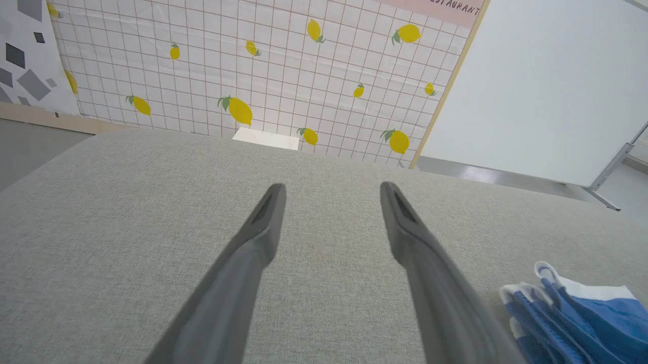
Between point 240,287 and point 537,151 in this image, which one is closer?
point 240,287

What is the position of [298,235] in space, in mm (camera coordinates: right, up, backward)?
(-24, -62, -247)

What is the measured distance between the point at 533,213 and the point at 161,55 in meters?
1.016

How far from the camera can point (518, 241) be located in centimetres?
30.9

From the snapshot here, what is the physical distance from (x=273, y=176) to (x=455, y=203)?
0.867 ft

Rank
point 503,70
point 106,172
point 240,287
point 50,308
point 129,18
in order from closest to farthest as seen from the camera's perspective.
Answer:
1. point 240,287
2. point 50,308
3. point 106,172
4. point 129,18
5. point 503,70

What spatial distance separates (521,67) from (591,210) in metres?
0.749

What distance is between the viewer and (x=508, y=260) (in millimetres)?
276

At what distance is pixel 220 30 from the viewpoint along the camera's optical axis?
28.44 inches

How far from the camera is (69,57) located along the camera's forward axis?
0.748 meters

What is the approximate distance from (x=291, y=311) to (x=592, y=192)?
1830 mm

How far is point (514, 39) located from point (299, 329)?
120.7cm

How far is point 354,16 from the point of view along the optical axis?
71.1 centimetres

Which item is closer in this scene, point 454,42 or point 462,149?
point 454,42

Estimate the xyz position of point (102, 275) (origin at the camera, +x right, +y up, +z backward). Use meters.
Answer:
(-0.168, -0.079, -0.182)

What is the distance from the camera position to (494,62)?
3.124 feet

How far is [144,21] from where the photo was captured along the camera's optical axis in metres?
0.703

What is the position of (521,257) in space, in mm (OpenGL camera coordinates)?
(235, -100, -284)

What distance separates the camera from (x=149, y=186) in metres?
0.272

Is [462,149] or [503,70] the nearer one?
[503,70]

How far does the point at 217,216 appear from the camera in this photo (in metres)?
0.250

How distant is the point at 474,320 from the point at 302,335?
0.155 metres

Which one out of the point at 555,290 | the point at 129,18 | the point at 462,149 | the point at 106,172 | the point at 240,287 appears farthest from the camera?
the point at 462,149
